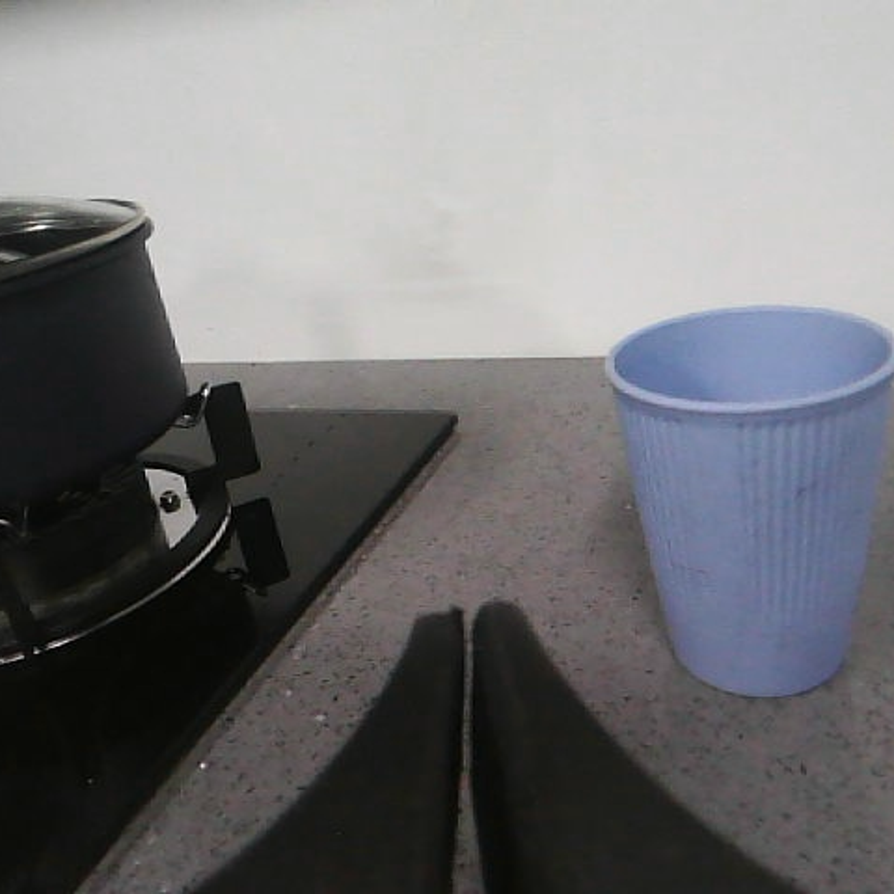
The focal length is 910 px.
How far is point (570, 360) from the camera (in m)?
0.575
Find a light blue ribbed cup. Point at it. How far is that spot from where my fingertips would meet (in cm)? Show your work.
Where the fingertips would meet: at (476, 675), depth ≈ 11.7 cm
Light blue ribbed cup: at (755, 408), depth ≈ 23.0 cm
Forward = object depth - fingertip depth = 23.0 - 11.7 = 11.3 cm
Right of the fingertips ≈ 7.1 cm
Down from the fingertips ≈ -3.7 cm
Straight-line distance = √(forward² + right² + down²) = √(11.3² + 7.1² + (-3.7)²) = 13.8 cm
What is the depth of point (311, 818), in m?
0.069
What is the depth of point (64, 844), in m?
0.267
